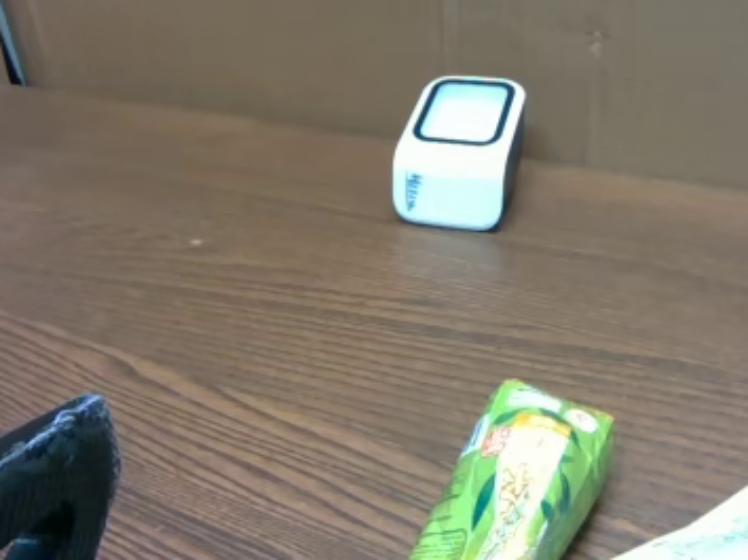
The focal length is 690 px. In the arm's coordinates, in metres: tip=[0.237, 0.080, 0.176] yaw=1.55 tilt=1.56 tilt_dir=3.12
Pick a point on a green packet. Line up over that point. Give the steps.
Green packet: pixel (518, 480)
Where the gripper would land: below the image
Error right in the image ≈ 0.026 m
Error up in the image ≈ 0.121 m
Image right, in the arm's axes = (cos(yaw), sin(yaw)) = (cos(1.55), sin(1.55)) = (0.021, 1.000)
Image up, in the arm's axes = (-sin(yaw), cos(yaw)) = (-1.000, 0.021)
Move = error right × image right + error up × image up = 0.026 × (0.021, 1.000) + 0.121 × (-1.000, 0.021) = (-0.120, 0.029) m
Goal = tip + move = (0.237, 0.080) + (-0.120, 0.029) = (0.117, 0.109) m
Distance to move = √((-0.120)² + 0.029²) = 0.123 m
Lined up before the move (within 0.02 m)? 0.123 ≥ 0.02, so no
